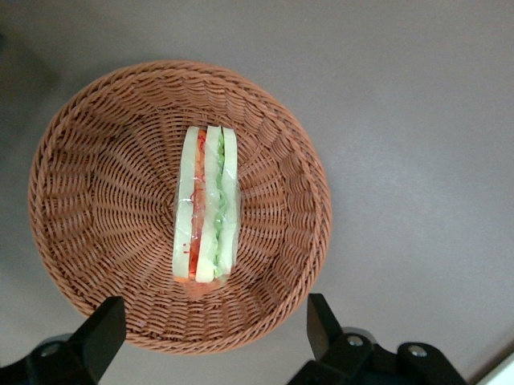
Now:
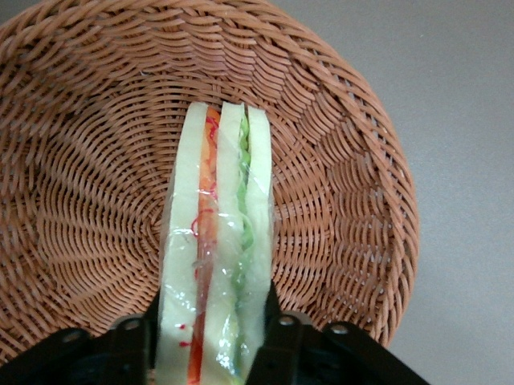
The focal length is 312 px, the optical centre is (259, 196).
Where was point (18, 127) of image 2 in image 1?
[83, 148]
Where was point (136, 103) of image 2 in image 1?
[154, 128]
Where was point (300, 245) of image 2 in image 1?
[265, 214]
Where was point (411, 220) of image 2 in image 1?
[324, 191]
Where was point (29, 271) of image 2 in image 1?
[89, 242]
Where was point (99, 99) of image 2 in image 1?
[130, 127]
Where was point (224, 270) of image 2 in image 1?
[209, 218]
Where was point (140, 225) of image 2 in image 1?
[160, 207]
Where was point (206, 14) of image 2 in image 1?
[194, 78]
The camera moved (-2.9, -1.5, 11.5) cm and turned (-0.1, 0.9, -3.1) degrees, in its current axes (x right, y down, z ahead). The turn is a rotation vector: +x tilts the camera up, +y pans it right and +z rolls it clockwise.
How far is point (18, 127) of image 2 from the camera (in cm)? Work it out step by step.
Match in image 1: (83, 148)
Lens distortion: small
Without the rotation = (83, 148) rotated by (0.1, -0.9, 3.1) degrees = (79, 137)
Shift in x = 79 − 18 = 61 px
Pixels from centre = 79 − 259 = -180 px
Depth = (focal length × move right − pixels from centre × move ahead) ÷ shift = (312 × (-2.9) − (-180) × 11.5) ÷ 61 = (-904.8 − (-2070)) ÷ 61 = 1165.2 ÷ 61 = 19.1 cm
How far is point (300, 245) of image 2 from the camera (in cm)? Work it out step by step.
Match in image 1: (265, 214)
Lens distortion: small
Without the rotation = (265, 214) rotated by (0.1, -0.9, 3.1) degrees = (259, 214)
Shift in x = 259 − 300 = -41 px
Pixels from centre = 259 − 259 = 0 px
Depth = (focal length × move right − pixels from centre × move ahead) ÷ shift = (312 × (-2.9) − 0 × 11.5) ÷ (-41) = (-904.8 − 0) ÷ (-41) = -904.8 ÷ (-41) = 22.1 cm
